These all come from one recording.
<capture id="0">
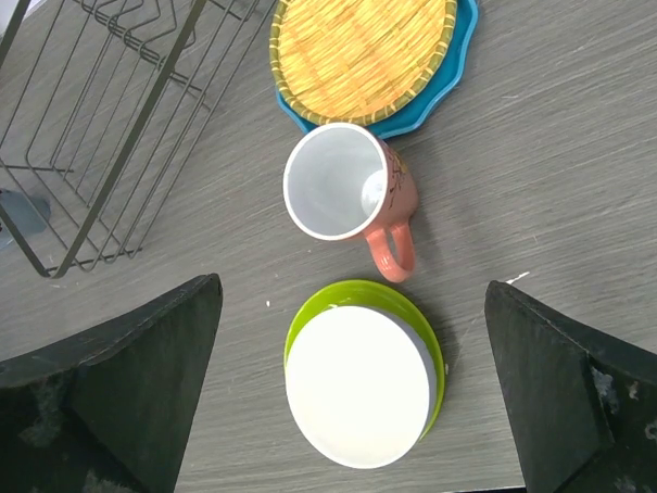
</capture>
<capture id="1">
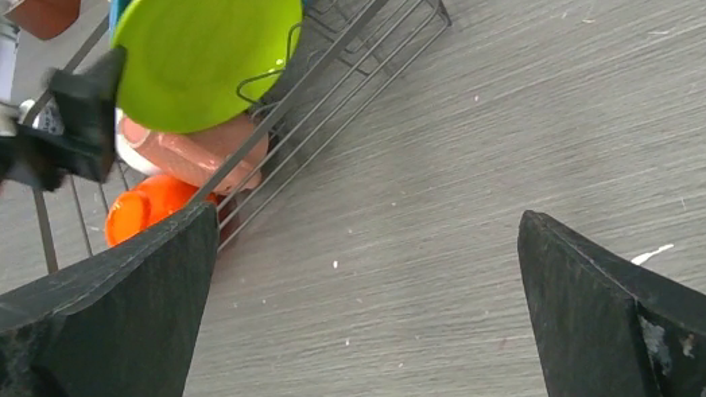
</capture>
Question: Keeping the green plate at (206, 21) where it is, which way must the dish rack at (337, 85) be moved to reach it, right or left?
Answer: Left

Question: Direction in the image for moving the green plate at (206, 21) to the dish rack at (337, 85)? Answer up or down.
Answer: Down

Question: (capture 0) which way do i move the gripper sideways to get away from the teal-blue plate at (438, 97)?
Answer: Left

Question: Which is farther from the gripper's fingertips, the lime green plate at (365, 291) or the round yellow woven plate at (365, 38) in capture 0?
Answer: The round yellow woven plate

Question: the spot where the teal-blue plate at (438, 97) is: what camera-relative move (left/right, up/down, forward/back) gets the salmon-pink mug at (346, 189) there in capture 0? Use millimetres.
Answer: Right 73 mm, up 71 mm, back 27 mm

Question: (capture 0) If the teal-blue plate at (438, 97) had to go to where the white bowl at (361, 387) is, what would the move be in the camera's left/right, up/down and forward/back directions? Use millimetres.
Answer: Left 61 mm, down 221 mm, back 28 mm

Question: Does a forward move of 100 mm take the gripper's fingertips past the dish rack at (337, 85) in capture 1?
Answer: No

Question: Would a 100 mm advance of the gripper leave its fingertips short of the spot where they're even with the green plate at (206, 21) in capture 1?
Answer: Yes

